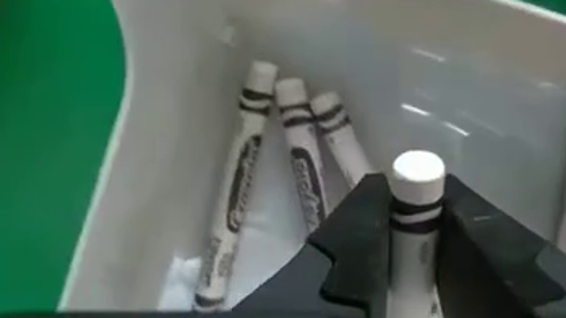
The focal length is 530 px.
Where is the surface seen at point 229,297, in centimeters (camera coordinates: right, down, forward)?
(-1.5, 4.1, 16.6)

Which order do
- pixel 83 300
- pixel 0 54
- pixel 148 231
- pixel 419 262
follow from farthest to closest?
pixel 0 54
pixel 148 231
pixel 83 300
pixel 419 262

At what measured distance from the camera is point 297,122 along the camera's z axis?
0.515 feet

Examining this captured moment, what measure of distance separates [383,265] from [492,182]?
3.82 inches

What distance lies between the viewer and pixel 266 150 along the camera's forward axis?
16.2cm

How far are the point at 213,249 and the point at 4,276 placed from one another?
66 millimetres

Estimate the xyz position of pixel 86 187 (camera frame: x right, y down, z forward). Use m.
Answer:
(-0.058, 0.008, 0.174)

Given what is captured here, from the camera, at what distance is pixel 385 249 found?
76 mm

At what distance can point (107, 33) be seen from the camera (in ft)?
0.56

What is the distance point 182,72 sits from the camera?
12.9 centimetres

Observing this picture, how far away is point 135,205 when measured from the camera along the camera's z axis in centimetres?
13.0

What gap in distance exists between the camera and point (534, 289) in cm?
6.1

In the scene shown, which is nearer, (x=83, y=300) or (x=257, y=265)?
(x=83, y=300)

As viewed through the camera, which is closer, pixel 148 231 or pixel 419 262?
pixel 419 262

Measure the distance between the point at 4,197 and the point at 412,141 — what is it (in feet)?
0.41

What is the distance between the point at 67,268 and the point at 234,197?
0.06 m

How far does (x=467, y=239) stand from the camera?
0.256 feet

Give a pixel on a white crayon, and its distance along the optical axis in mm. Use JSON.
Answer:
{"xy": [411, 231], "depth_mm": 95}
